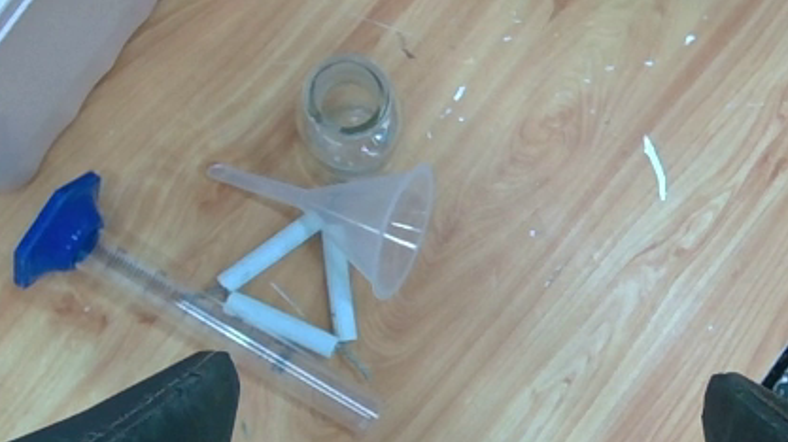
Starting at the blue cap at pixel x=57, y=244 and applying the offset to the funnel twice, on which side of the funnel do you land, left or right? Right.
Viewed from the camera, which direction does the funnel move if it trades places with the blue cap at pixel x=57, y=244: left or right? Left.
